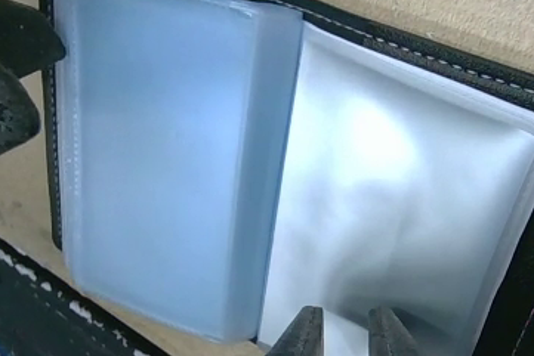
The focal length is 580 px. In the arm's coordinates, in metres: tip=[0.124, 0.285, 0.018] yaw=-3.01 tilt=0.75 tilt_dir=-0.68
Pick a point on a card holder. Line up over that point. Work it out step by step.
Card holder: at (268, 152)
Where the gripper would land: (353, 314)
Gap right in the picture: about -0.021 m
Gap up in the picture: about 0.041 m
Picture right, in the arm's axes = (cos(yaw), sin(yaw)) = (cos(-3.01), sin(-3.01)) = (-0.991, -0.131)
Picture up, in the arm's axes = (-sin(yaw), cos(yaw)) = (0.131, -0.991)
Move = gap right * picture right + gap up * picture up = -0.021 * (-0.991, -0.131) + 0.041 * (0.131, -0.991) = (0.026, -0.038) m
New position = tip + move = (0.124, 0.285) + (0.026, -0.038) = (0.150, 0.247) m
Distance to move = sqrt(0.026^2 + (-0.038)^2) = 0.046 m
Lined up before the move (within 0.02 m)? 0.046 >= 0.02, so no
